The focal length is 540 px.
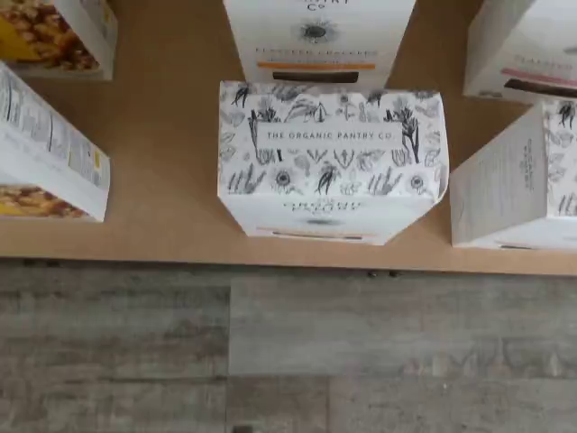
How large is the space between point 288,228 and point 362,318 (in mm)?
173

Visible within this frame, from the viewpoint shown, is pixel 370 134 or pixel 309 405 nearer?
pixel 370 134

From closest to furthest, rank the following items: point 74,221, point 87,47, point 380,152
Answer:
point 380,152, point 87,47, point 74,221

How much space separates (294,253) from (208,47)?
8.06 inches

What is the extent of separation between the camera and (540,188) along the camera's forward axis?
0.298 meters

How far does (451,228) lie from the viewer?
470mm

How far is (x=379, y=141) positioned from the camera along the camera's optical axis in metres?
0.287

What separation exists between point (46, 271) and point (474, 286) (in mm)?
420

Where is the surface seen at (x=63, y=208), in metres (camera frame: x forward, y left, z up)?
(0.409, 0.174, 0.013)

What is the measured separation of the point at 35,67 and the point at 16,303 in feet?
0.742

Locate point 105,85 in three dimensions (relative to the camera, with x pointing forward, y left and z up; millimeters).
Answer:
(490, 170, 126)

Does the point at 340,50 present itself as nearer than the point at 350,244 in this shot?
Yes

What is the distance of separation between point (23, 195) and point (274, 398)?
28.7 centimetres

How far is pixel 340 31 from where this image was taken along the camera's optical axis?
37.3 centimetres

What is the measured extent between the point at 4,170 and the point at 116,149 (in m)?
0.172

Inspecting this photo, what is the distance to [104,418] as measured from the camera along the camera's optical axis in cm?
51.3

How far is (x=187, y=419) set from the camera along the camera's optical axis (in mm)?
513

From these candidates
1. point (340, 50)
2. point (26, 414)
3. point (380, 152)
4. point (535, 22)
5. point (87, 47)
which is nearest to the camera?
point (380, 152)

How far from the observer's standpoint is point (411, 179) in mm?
288

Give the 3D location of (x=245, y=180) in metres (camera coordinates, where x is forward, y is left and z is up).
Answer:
(0.290, 0.027, 0.024)

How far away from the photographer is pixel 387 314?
530 millimetres

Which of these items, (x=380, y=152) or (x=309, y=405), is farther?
(x=309, y=405)

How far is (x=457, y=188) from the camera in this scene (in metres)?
0.451
